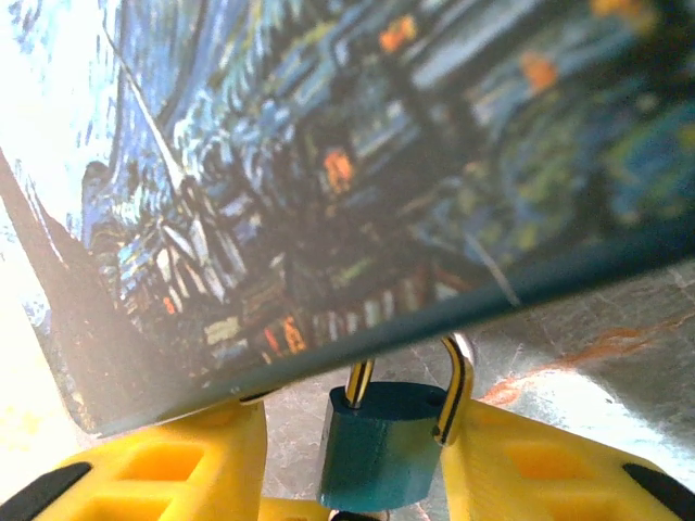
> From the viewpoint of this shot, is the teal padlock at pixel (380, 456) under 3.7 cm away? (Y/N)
N.
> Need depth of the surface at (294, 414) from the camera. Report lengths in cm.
The depth is 17.8 cm.
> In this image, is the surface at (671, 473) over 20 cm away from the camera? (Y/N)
N.
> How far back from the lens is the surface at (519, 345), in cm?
10.6 cm.
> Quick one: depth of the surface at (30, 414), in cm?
That's 53.2 cm.
